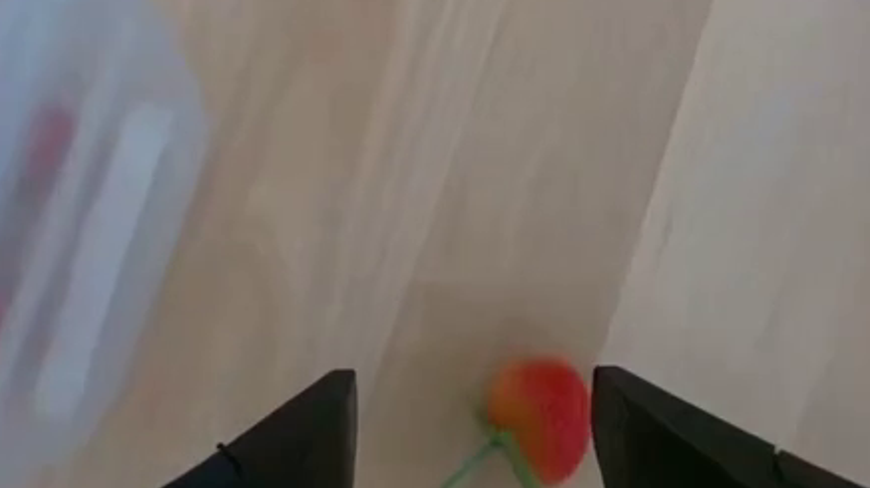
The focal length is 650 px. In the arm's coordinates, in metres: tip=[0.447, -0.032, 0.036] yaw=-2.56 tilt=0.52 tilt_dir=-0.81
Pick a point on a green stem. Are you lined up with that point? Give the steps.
Green stem: pixel (446, 487)
Going straight down, the gripper lands at: (474, 389)
Gap right in the image ≈ -0.006 m
Gap up in the image ≈ -0.021 m
Image right, in the arm's axes = (cos(yaw), sin(yaw)) = (cos(-2.56), sin(-2.56)) = (-0.836, -0.549)
Image up, in the arm's axes = (-sin(yaw), cos(yaw)) = (0.549, -0.836)
Move = gap right × image right + gap up × image up = -0.006 × (-0.836, -0.549) + (-0.021) × (0.549, -0.836) = (-0.007, 0.021) m
New position = tip + move = (0.447, -0.032) + (-0.007, 0.021) = (0.440, -0.011) m
Length of the move = √((-0.007)² + 0.021²) = 0.022 m
Lined up (within 0.02 m)? 0.022 ≥ 0.02, so no
